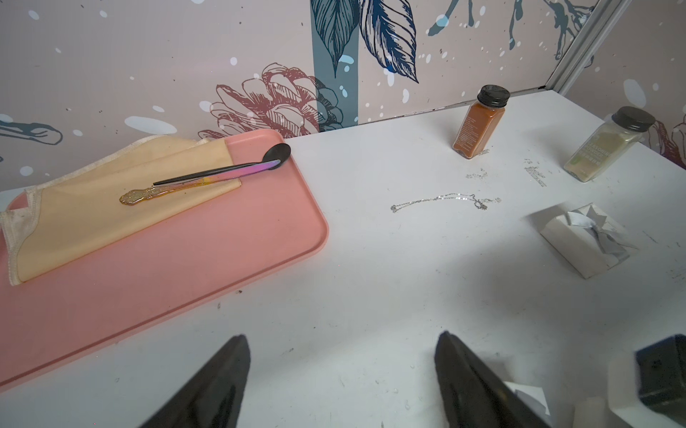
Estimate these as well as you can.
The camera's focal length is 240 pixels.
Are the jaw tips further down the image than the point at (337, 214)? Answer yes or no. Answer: Yes
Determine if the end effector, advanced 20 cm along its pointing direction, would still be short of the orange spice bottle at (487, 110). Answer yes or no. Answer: Yes
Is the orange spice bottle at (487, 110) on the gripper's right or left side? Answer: Right
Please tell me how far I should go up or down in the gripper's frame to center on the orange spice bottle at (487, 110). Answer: 4.7 cm up
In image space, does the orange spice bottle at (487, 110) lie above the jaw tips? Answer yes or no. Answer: Yes
